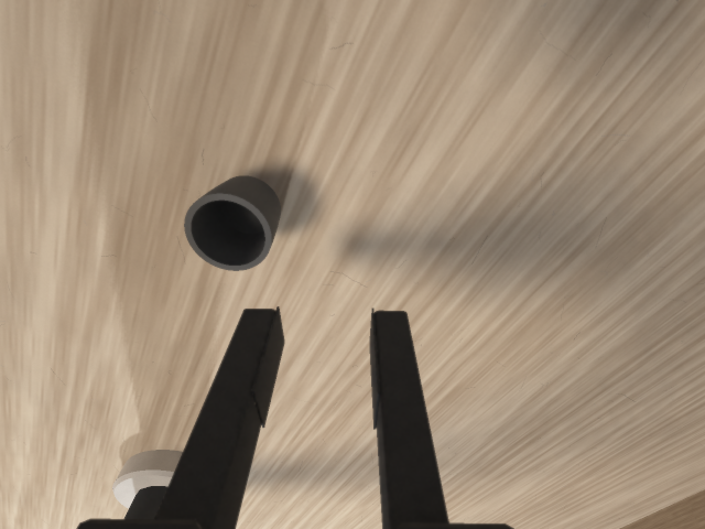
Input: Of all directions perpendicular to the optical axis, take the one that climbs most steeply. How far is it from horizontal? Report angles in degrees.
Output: 31 deg
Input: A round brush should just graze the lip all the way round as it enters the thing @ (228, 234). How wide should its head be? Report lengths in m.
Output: 0.032m
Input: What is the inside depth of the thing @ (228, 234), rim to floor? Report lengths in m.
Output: 0.032m
